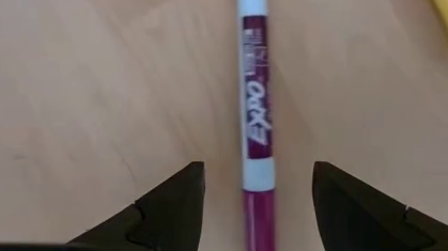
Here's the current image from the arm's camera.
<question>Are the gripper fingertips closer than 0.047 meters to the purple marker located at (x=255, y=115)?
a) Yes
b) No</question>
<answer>a</answer>
